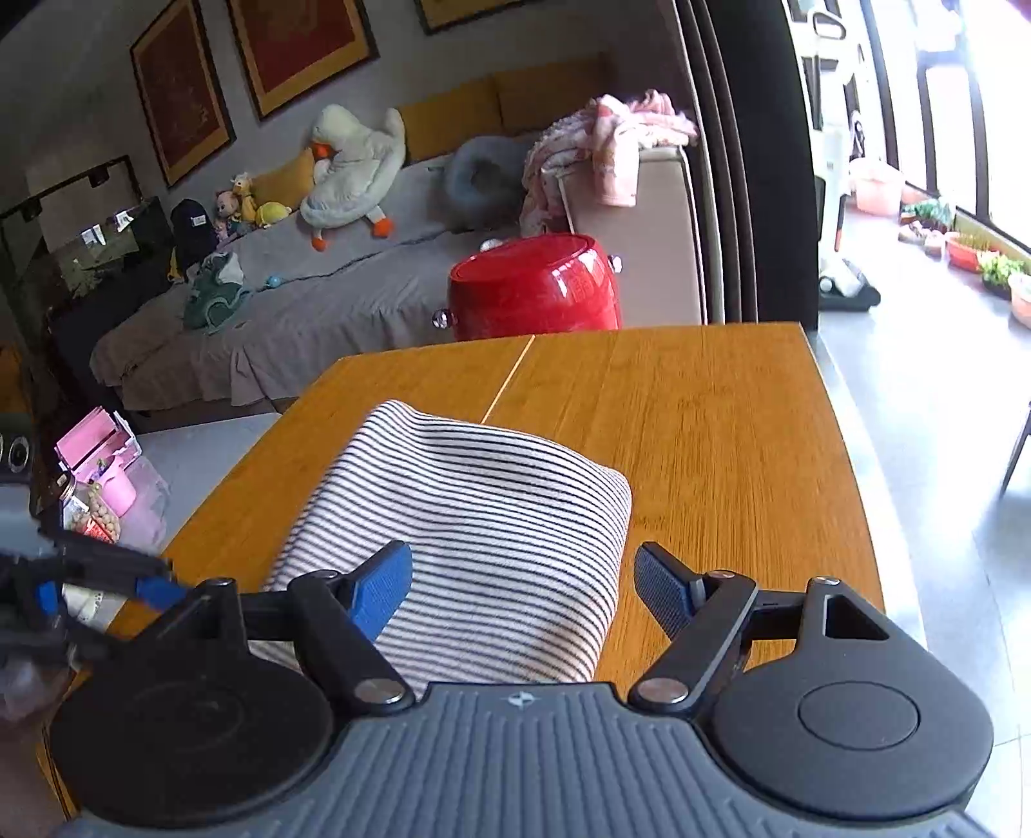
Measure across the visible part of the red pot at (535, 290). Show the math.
Actual size ≈ 24.2 cm
Opposite edges: (448, 291), (616, 279)
Apparent size = sqrt((616 - 448)^2 + (291 - 279)^2) = 168 px
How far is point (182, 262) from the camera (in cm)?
200.0
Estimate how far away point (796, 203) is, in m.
1.063
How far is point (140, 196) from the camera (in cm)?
200.7
